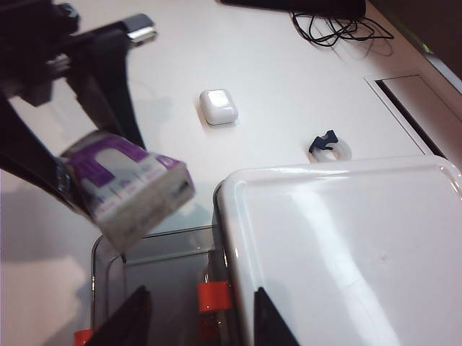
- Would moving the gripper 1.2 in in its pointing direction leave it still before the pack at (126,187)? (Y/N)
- Y
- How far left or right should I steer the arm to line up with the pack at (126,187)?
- 4.5 cm left, roughly.
